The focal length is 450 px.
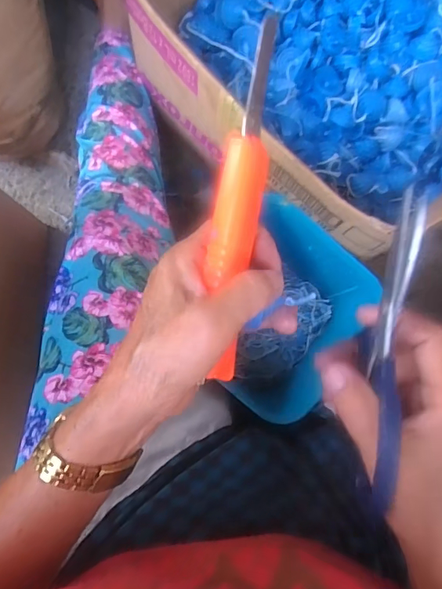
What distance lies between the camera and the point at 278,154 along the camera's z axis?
401mm

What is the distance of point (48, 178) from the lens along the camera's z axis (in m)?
0.659

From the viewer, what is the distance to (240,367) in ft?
1.858

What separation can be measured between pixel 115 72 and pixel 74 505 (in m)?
0.502

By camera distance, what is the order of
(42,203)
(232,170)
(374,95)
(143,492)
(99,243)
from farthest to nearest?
1. (42,203)
2. (374,95)
3. (99,243)
4. (143,492)
5. (232,170)

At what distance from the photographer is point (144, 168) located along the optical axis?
19.60 inches

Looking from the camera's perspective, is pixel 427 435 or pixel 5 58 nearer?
pixel 427 435

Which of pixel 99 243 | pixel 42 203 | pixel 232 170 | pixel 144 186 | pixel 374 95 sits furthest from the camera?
pixel 42 203

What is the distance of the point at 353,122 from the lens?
54.4cm

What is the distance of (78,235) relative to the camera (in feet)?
1.442

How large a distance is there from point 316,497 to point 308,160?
0.372m

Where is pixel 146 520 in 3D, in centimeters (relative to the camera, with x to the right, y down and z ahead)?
(-4.9, 15.0, 29.7)

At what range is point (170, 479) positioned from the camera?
331mm

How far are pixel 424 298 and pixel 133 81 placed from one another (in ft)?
1.740

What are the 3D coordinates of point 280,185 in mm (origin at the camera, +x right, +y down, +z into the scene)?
(61, -111, 452)

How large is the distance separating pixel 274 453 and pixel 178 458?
0.254 ft

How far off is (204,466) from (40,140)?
1.645 feet

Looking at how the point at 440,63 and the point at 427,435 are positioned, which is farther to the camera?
the point at 440,63

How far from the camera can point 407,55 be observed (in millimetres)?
560

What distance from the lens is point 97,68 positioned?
0.559 m

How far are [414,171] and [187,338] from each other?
1.520 ft

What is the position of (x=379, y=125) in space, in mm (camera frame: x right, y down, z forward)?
(200, -213, 562)
